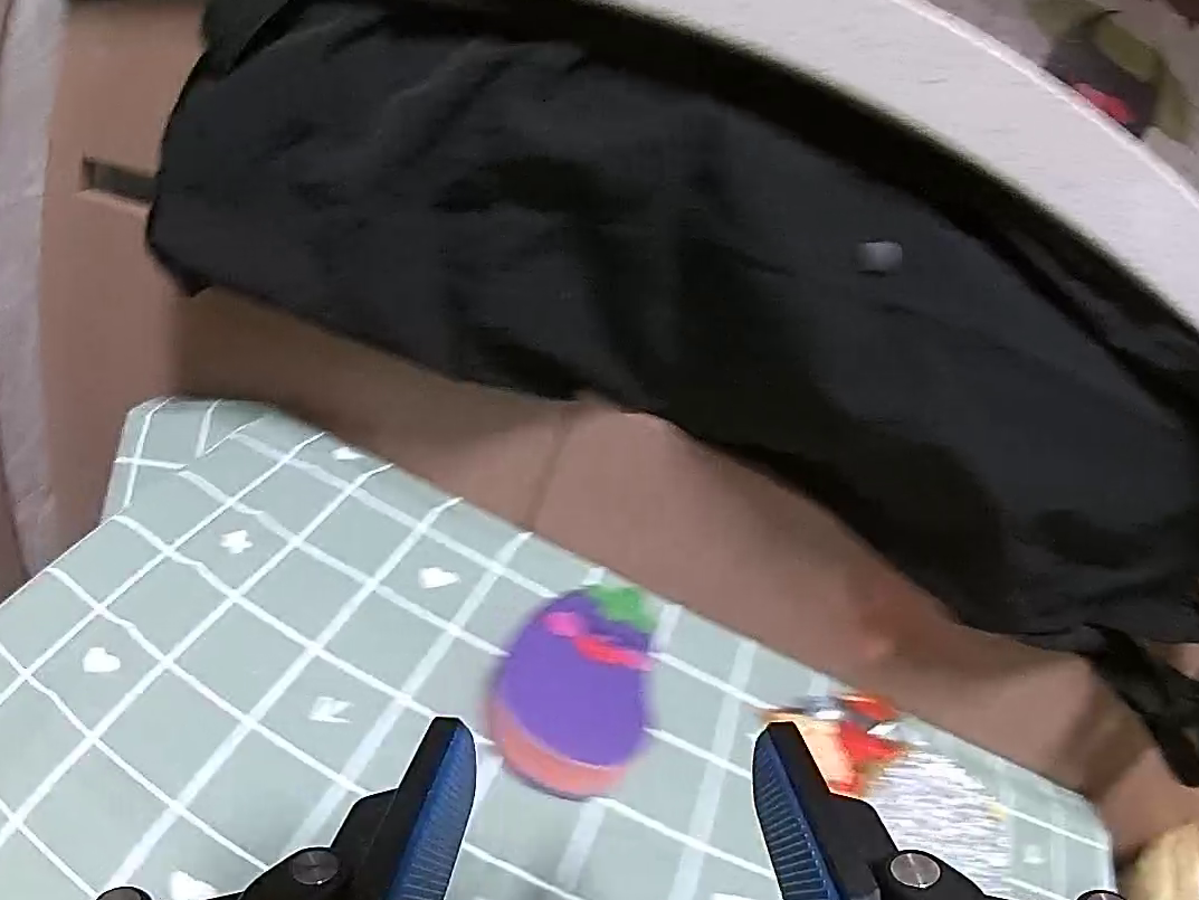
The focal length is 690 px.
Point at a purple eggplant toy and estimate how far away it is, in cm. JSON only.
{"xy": [572, 717], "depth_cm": 26.9}
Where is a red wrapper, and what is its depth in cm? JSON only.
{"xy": [855, 736], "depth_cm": 34.4}
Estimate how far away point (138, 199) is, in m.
0.357
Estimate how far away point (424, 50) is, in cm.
25.6
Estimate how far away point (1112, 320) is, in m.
0.237
